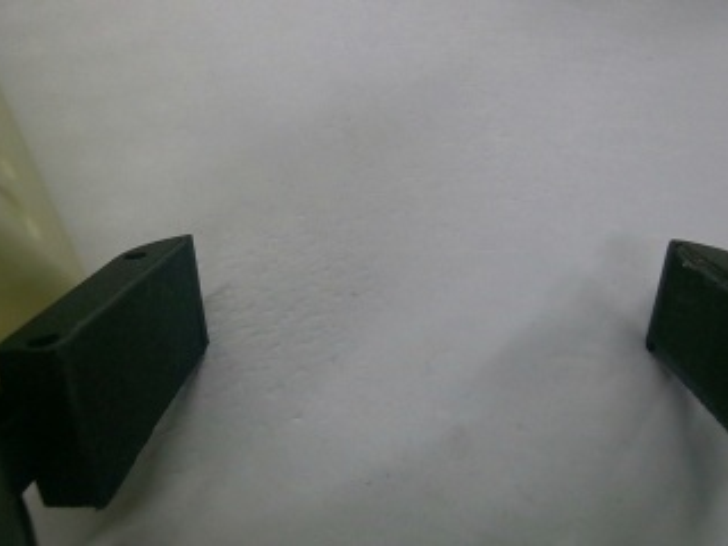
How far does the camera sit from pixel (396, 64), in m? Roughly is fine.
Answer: 0.13
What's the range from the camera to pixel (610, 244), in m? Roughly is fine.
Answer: 0.11
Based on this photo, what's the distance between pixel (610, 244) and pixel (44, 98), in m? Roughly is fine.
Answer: 0.14
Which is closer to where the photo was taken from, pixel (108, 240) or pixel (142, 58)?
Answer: pixel (108, 240)
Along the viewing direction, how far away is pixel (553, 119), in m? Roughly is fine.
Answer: 0.12
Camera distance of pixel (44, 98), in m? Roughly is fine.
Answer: 0.13
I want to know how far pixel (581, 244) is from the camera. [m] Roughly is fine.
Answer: 0.11
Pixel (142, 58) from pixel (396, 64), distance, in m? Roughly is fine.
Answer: 0.07
